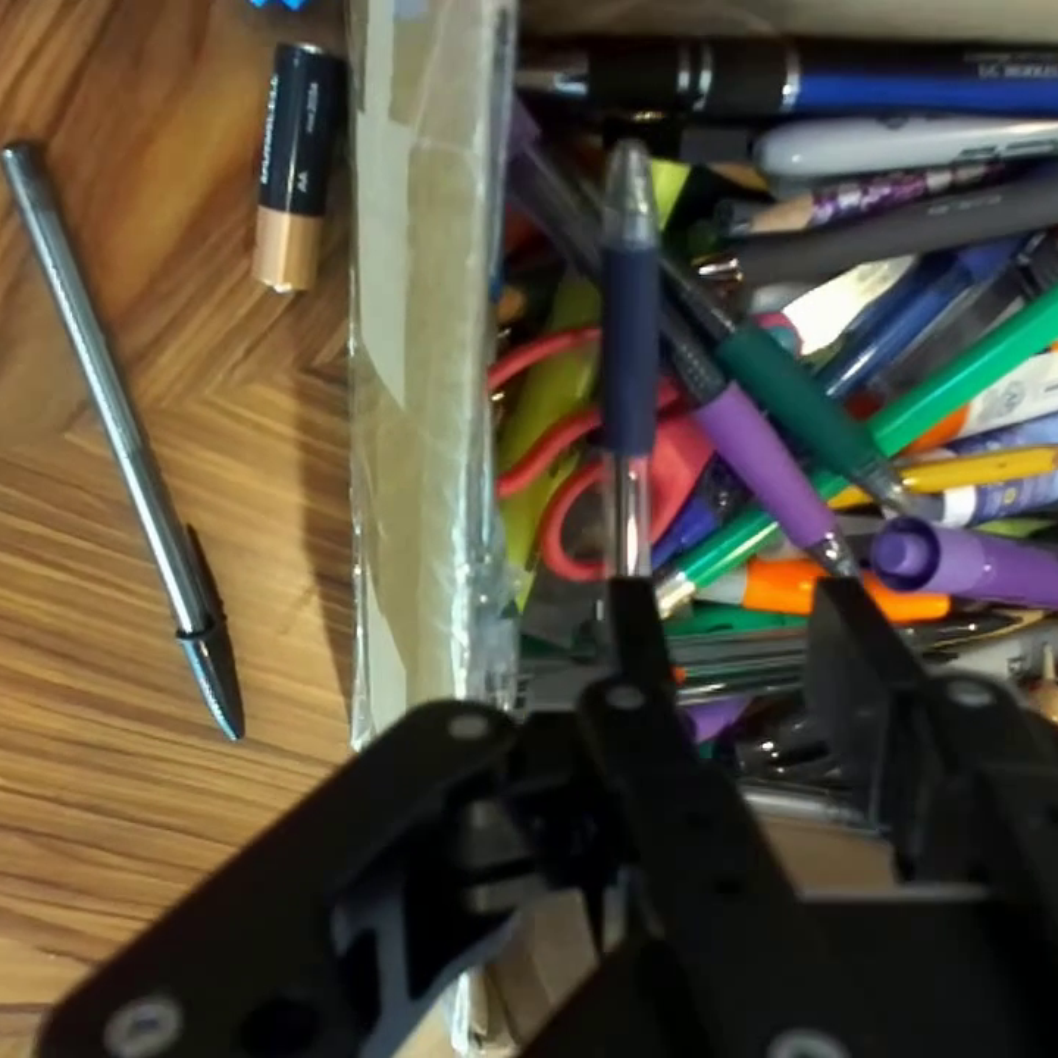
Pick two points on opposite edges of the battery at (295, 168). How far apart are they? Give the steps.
Physical size ≈ 1.5 cm
Endpoints: (261, 164), (331, 173)
Size in the image = √((331 − 261)² + (173 − 164)²) = 71 px
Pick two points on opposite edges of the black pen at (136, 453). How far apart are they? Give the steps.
Physical size ≈ 14.8 cm
Endpoints: (20, 142), (243, 736)
Size in the image = √((243 − 20)² + (736 − 142)²) = 634 px
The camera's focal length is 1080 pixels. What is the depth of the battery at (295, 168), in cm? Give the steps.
Depth = focal length × physical size ÷ size in the image = 1080 × 1.5 ÷ 71 = 22.8 cm
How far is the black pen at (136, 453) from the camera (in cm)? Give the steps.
Depth = focal length × physical size ÷ size in the image = 1080 × 14.8 ÷ 634 = 25.2 cm
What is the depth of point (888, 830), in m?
0.142
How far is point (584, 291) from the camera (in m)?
0.213
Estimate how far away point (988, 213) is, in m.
0.219
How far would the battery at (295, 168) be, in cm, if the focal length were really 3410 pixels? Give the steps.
Depth = focal length × physical size ÷ size in the image = 3410 × 1.5 ÷ 71 = 72.0 cm
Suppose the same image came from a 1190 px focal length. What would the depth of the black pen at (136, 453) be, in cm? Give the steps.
Depth = focal length × physical size ÷ size in the image = 1190 × 14.8 ÷ 634 = 27.8 cm
